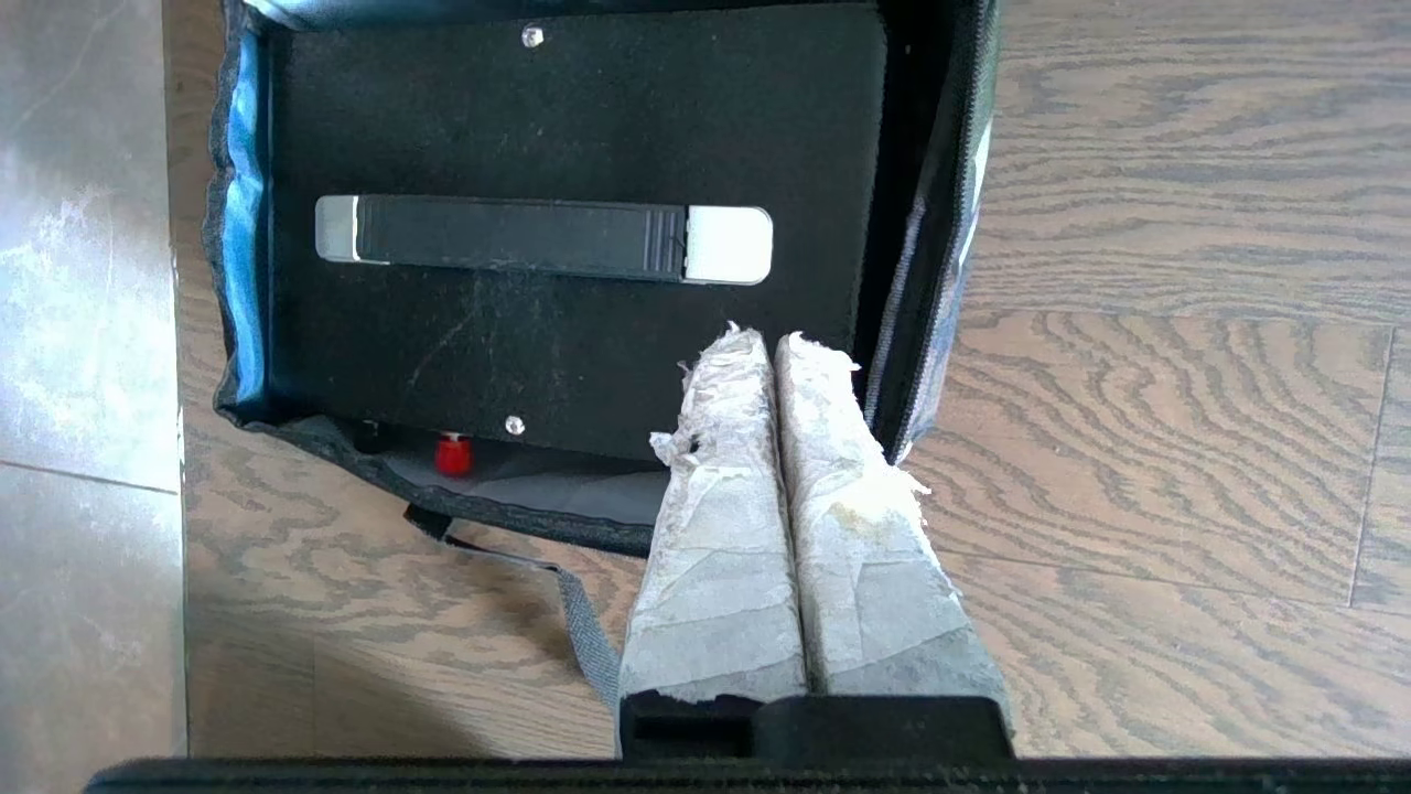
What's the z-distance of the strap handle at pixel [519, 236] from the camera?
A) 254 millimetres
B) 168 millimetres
A
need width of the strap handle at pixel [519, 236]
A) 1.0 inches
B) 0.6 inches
A
